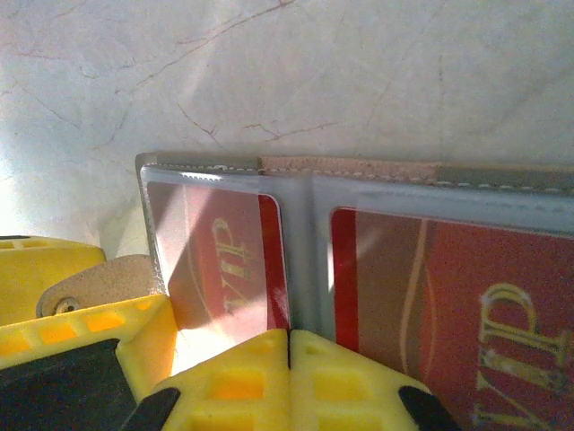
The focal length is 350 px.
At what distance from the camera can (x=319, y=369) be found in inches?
2.78

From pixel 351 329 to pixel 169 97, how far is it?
0.281ft

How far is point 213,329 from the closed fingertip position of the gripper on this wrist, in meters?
0.031

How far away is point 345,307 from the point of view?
0.259 feet

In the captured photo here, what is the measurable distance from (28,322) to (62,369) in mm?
23

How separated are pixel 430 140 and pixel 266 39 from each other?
0.147ft

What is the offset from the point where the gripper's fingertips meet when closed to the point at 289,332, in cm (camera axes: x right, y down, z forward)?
(0.0, -0.6, -0.4)

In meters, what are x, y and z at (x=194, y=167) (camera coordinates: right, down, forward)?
(-0.027, -0.015, 0.106)

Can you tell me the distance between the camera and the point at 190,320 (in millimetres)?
120

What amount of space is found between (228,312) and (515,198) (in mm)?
79

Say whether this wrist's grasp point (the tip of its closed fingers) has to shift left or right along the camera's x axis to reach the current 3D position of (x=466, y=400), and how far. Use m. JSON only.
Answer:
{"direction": "right", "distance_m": 0.033}

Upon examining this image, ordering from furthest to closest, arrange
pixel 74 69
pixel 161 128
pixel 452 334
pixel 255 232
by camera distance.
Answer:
pixel 74 69, pixel 161 128, pixel 255 232, pixel 452 334

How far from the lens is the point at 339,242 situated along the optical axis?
0.249ft

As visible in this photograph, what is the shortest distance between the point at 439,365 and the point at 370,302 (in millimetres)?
17

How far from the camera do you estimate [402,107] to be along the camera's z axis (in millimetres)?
69

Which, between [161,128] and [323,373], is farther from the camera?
[161,128]

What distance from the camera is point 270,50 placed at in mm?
83

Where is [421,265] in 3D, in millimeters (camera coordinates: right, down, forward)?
(26, 9, 65)

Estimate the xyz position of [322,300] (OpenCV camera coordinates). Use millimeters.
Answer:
(9, 20, 83)

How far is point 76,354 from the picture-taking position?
8.4 centimetres

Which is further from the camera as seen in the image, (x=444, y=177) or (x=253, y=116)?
(x=253, y=116)

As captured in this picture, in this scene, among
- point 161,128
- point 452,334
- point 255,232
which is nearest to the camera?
point 452,334

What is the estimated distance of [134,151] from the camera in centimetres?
12.9

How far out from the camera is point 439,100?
6.4cm

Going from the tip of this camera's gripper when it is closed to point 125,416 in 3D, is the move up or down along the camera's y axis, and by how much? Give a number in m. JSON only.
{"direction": "down", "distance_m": 0.019}

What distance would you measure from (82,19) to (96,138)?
0.043 m
